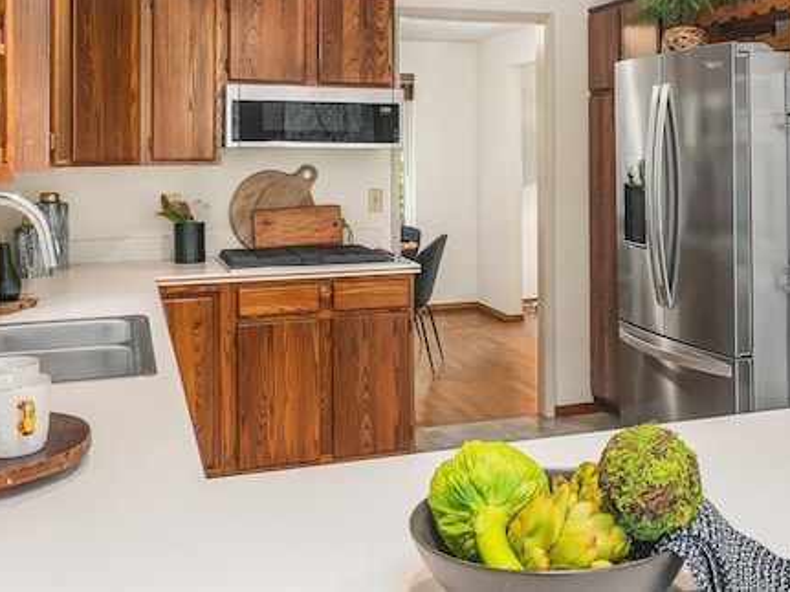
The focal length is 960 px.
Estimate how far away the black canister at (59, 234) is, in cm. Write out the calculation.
Edges: (43, 192), (67, 267)
Physical size ≈ 33.8 cm
Size in pixels = √((67 − 43)² + (267 − 192)²) = 79 px
Depth = focal length × physical size / size in pixels = 960 × 33.8 / 79 = 410.7 cm
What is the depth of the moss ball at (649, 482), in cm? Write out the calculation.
Edges: (649, 423), (649, 541)
Physical size ≈ 10.5 cm
Size in pixels = 541 − 423 = 118 px
Depth = focal length × physical size / size in pixels = 960 × 10.5 / 118 = 85.4 cm
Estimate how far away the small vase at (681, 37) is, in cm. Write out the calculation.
Edges: (661, 40), (707, 35)
Physical size ≈ 19.2 cm
Size in pixels = √((707 − 661)² + (40 − 35)²) = 46 px
Depth = focal length × physical size / size in pixels = 960 × 19.2 / 46 = 400.7 cm
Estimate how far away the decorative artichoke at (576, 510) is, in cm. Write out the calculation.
Edges: (513, 552), (608, 510)
Physical size ≈ 9.3 cm
Size in pixels = √((608 − 513)² + (552 − 510)²) = 104 px
Depth = focal length × physical size / size in pixels = 960 × 9.3 / 104 = 85.8 cm
